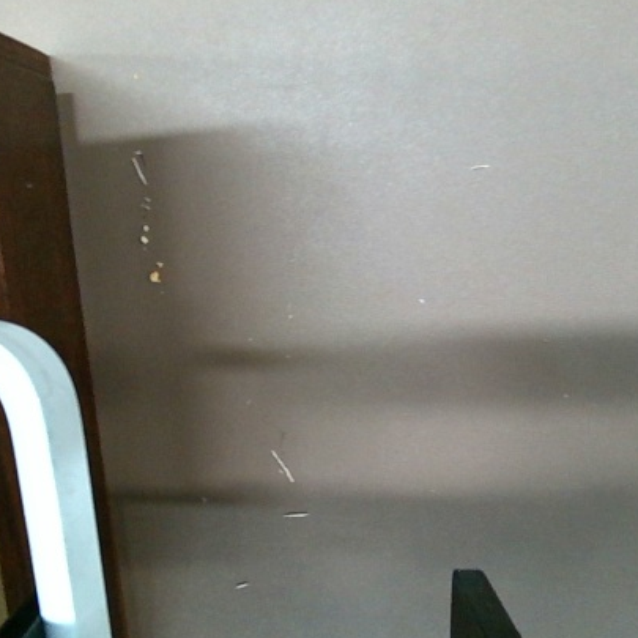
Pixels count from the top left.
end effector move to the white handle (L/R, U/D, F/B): left: 4 cm, then up: 6 cm, then back: 5 cm
